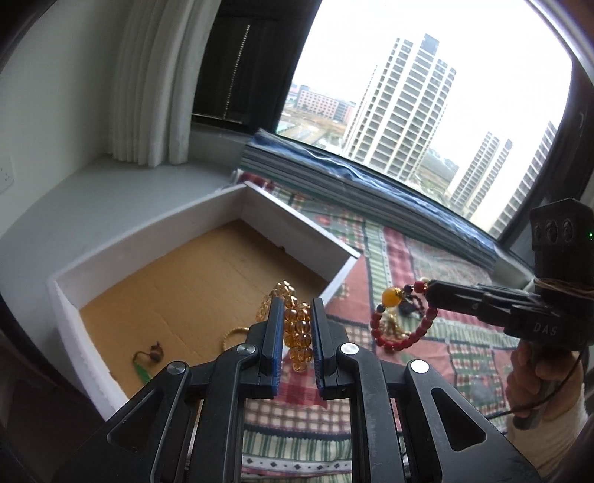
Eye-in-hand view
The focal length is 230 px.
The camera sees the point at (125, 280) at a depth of 34.5cm.
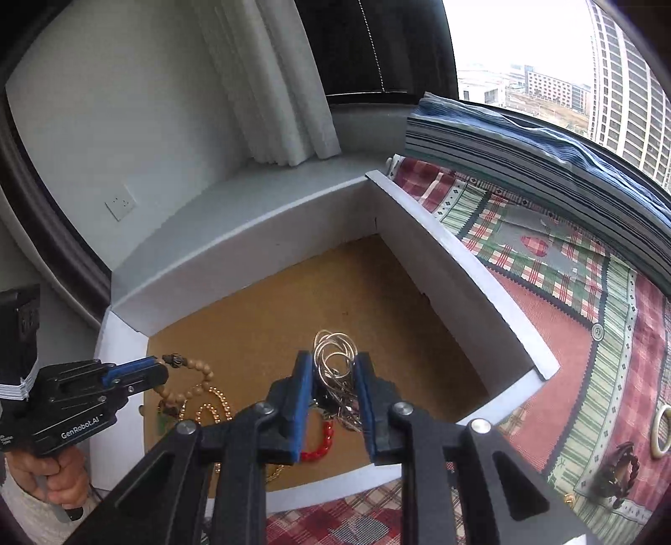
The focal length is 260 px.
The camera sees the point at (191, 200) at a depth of 76.8cm.
